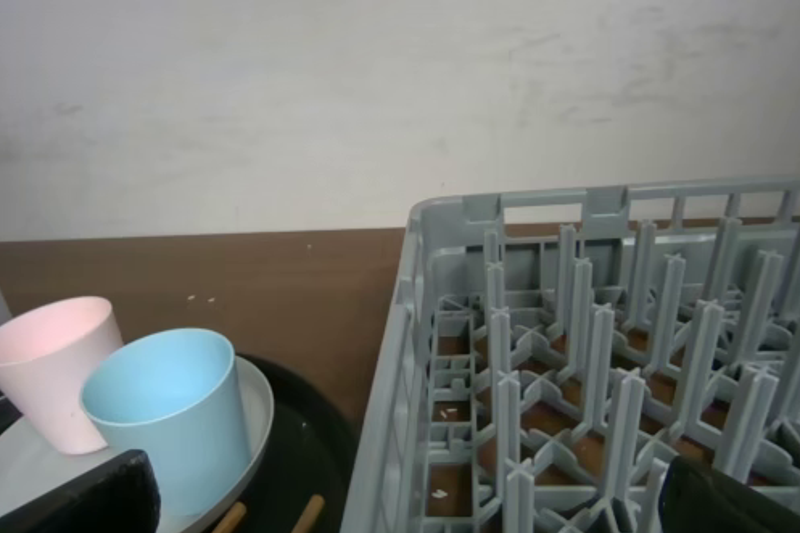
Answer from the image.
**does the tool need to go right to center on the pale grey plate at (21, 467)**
no

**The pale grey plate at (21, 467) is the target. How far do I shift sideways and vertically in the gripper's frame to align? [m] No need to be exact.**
left 0.25, down 0.18

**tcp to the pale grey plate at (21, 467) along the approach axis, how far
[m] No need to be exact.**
0.19

